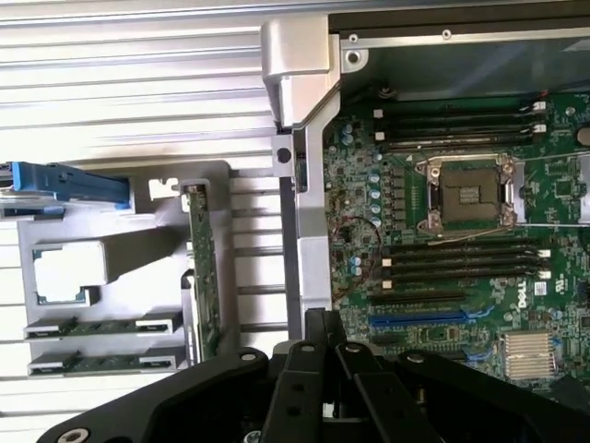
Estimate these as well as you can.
In the comparison between point [510, 100] and point [302, 95], the closer to the camera is point [302, 95].
The depth of point [488, 179] is 0.34 m.
In this image, the depth of point [100, 72] is roughly 0.36 m.
In camera coordinates, point [114, 77] has a depth of 0.36 m.
